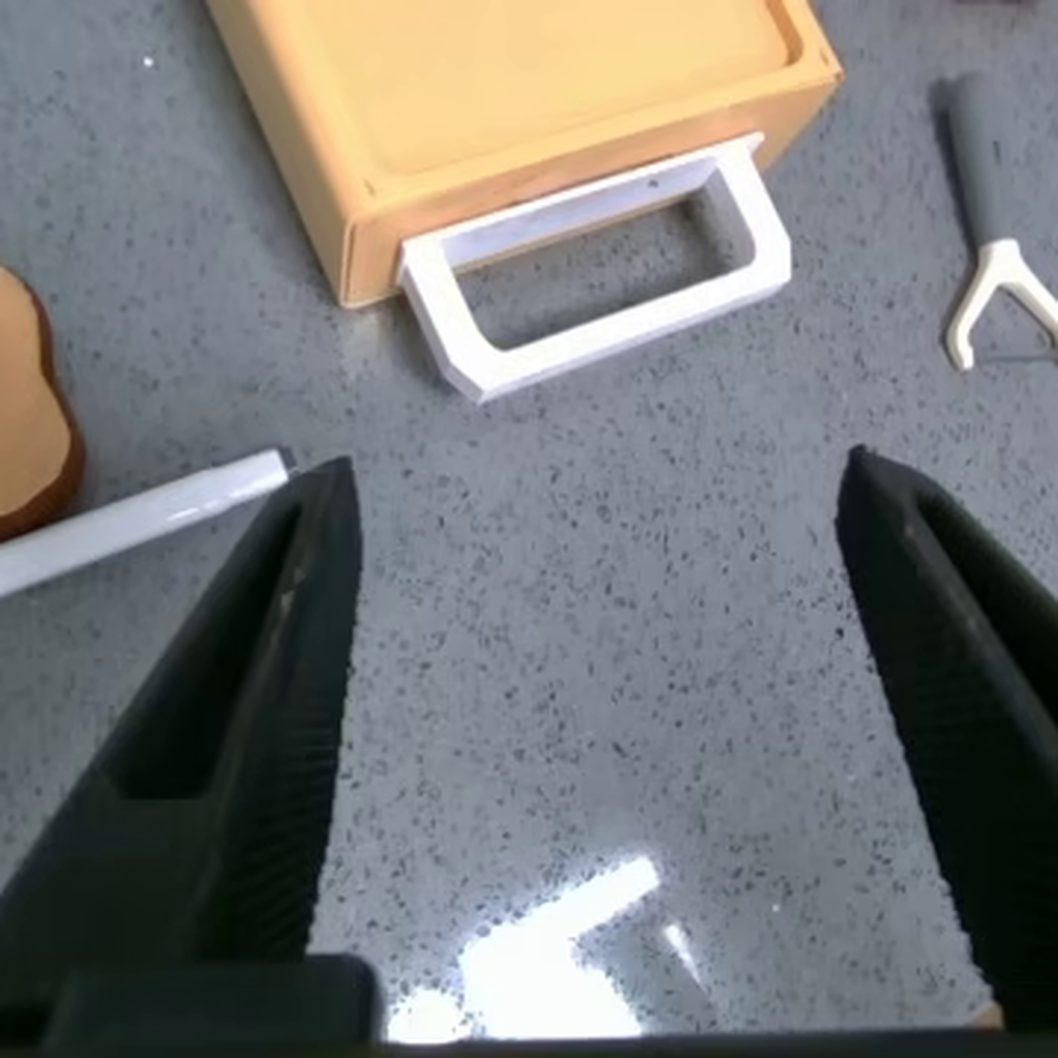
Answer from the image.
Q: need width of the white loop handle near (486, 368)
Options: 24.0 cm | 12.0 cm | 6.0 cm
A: 6.0 cm
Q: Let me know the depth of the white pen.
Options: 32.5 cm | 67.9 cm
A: 32.5 cm
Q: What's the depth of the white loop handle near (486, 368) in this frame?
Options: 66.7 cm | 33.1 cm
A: 33.1 cm
